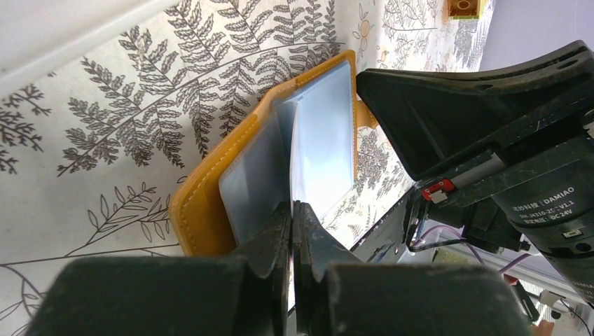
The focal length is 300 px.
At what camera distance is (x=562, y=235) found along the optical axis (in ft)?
0.53

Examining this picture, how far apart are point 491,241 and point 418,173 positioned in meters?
0.31

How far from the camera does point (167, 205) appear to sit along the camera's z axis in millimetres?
118

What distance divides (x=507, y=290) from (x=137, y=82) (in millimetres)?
108

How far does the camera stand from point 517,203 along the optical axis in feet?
0.55

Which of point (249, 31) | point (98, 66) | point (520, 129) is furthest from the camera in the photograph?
point (520, 129)

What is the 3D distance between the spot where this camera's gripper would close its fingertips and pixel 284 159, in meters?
0.03

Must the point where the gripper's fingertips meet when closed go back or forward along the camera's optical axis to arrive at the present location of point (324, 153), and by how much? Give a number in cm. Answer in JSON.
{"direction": "forward", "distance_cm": 3.4}

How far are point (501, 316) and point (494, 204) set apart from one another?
1.535ft

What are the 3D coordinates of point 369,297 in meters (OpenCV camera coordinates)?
(0.007, 0.013, 0.031)

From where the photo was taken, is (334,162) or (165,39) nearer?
(165,39)

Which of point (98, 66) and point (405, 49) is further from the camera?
point (405, 49)

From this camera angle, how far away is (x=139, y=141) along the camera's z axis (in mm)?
102

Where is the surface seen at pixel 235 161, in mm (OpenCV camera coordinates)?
(-24, -4, 114)

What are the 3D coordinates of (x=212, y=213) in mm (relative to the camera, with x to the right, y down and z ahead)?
(-31, 16, 109)

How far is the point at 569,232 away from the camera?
15.9cm

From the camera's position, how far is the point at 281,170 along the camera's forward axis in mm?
151

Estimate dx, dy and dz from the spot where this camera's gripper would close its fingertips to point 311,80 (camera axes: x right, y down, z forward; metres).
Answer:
(0.009, -0.068, 0.013)

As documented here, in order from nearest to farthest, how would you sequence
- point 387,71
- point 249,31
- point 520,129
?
point 249,31, point 520,129, point 387,71

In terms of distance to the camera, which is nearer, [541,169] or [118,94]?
[118,94]

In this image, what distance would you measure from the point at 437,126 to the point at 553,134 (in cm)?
5.5

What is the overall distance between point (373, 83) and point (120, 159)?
0.15 m

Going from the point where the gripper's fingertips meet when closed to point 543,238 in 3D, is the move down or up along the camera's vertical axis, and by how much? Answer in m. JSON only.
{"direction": "down", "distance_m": 0.020}

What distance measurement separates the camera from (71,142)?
0.09m

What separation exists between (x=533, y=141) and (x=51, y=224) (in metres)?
0.21

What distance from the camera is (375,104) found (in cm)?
20.4

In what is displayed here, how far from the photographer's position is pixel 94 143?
9.1cm
